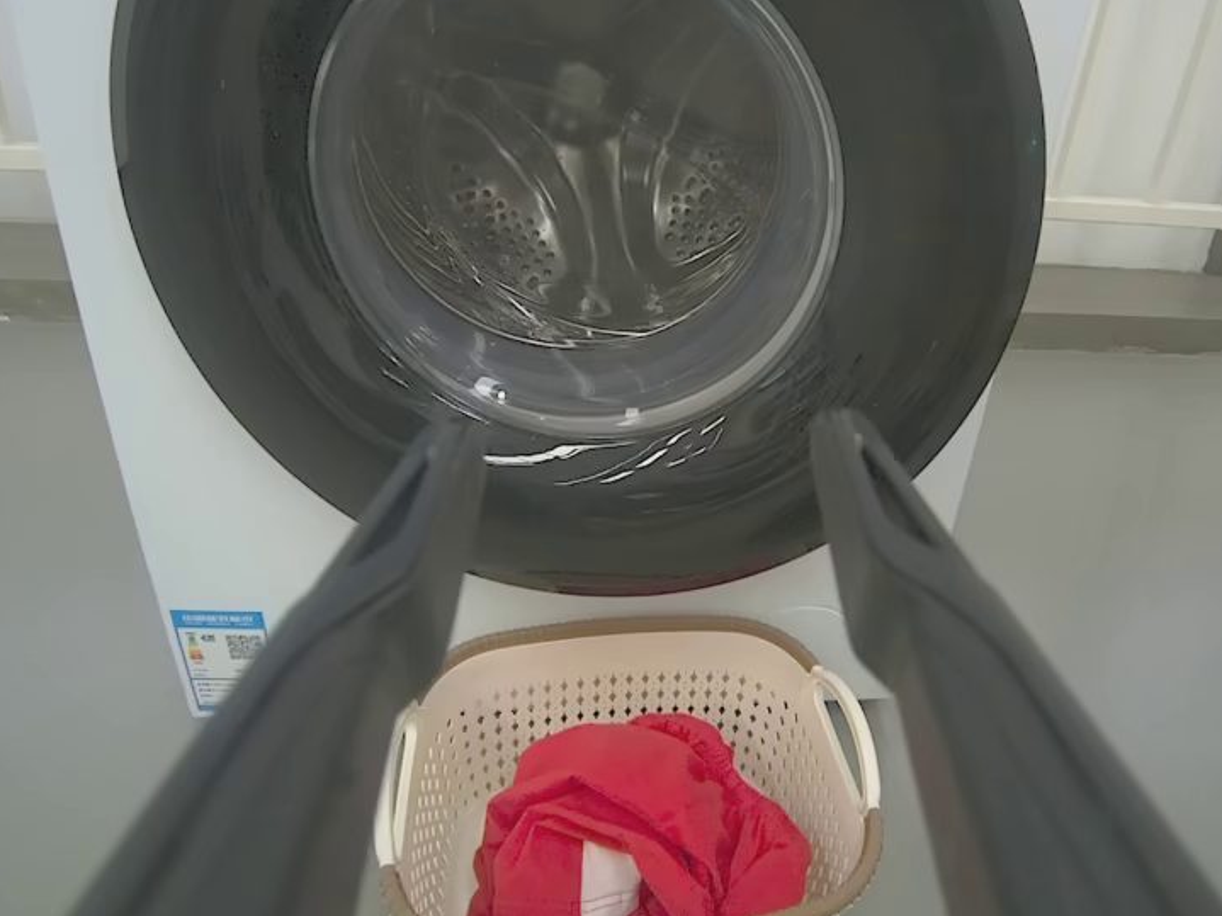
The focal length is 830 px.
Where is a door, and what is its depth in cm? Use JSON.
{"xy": [932, 126], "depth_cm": 45.1}
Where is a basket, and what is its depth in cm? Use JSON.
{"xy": [609, 685], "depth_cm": 64.8}
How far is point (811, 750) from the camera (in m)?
0.597
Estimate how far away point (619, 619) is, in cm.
65.2
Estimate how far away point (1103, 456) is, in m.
1.203
